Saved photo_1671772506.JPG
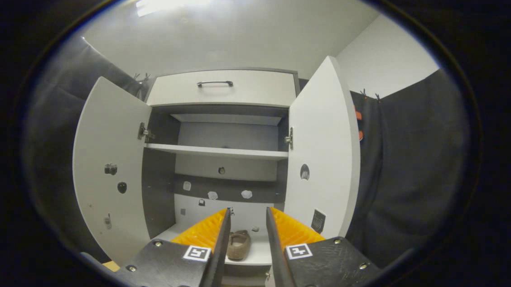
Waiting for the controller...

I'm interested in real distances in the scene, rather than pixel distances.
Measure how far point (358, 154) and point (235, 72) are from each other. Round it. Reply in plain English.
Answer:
That's roughly 45 cm.
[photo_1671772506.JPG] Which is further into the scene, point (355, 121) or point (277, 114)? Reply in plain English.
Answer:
I think point (277, 114).
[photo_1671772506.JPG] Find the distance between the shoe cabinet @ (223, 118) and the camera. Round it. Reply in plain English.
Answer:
Its depth is about 59 cm.
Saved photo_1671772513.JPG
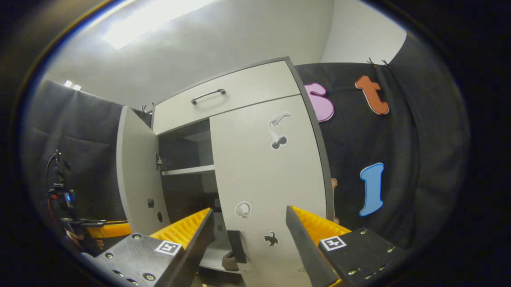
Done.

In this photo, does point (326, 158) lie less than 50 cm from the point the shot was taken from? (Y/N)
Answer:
Y
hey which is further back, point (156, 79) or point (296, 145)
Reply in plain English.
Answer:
Point (156, 79) is the farther one.
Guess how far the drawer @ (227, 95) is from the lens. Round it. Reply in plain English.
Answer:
Around 40 cm.
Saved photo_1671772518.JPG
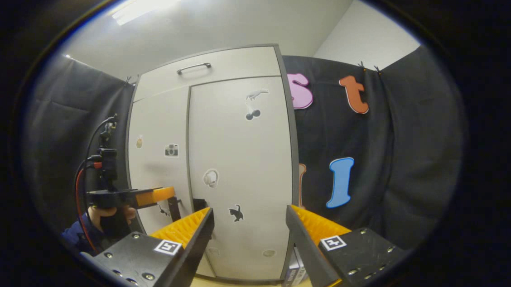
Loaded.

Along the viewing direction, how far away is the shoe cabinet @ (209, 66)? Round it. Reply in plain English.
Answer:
Depth: 37 cm.
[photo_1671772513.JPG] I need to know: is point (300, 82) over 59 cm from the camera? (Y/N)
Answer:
N
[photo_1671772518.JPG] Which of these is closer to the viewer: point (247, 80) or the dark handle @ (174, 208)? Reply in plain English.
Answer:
That would be the dark handle @ (174, 208).
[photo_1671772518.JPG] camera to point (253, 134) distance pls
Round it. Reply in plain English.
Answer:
Its depth is about 33 cm.
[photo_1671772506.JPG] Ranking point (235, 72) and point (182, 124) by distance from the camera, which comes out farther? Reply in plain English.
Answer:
The more distant is point (182, 124).
